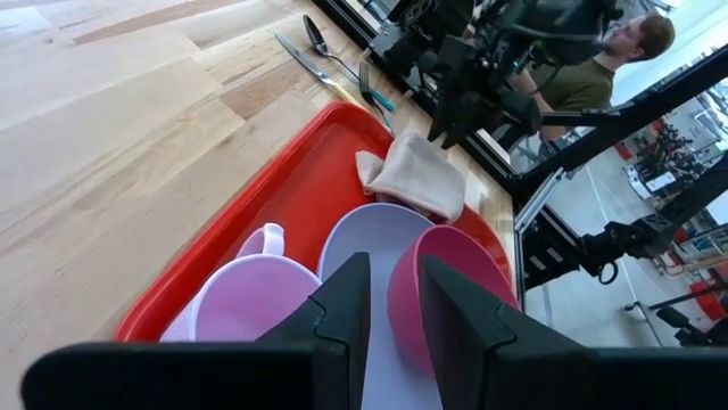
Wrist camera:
The left/right displacement of the pink cup at x=444, y=243 relative to the tool tip is 67 mm to the right.
